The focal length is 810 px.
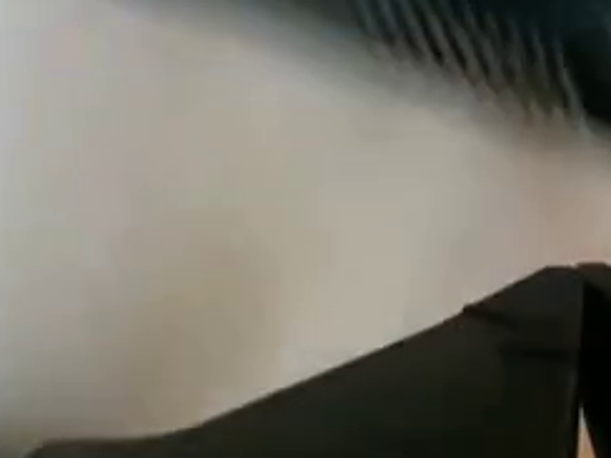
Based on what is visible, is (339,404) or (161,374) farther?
(161,374)

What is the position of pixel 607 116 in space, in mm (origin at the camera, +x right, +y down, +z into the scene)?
(96, -36, 245)

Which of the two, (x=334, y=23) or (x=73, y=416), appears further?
(x=73, y=416)

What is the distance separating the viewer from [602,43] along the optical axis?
0.235m

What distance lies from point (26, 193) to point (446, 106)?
13.3 cm

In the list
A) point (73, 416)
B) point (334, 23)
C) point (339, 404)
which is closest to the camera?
point (339, 404)

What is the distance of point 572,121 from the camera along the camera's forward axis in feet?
0.812

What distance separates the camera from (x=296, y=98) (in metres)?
0.256

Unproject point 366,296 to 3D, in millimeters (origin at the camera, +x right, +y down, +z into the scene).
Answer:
(22, 23, 280)

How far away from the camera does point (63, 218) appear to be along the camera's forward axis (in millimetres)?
277

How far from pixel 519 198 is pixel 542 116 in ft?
0.096

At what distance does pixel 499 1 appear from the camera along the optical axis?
0.234 m

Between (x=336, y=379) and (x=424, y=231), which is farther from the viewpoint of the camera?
(x=424, y=231)

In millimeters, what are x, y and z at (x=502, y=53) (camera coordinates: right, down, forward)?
(60, -54, 241)

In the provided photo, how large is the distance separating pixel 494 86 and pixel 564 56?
0.94 inches

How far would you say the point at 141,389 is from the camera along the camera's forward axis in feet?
0.976

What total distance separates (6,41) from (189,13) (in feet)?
0.175

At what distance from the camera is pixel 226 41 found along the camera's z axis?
0.250 m

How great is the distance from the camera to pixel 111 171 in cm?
27.0

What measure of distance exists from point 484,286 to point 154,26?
13.4 centimetres

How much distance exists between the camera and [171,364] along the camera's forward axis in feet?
0.963

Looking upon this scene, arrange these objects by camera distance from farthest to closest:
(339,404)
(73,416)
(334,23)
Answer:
(73,416) → (334,23) → (339,404)

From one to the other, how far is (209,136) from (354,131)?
4.5cm
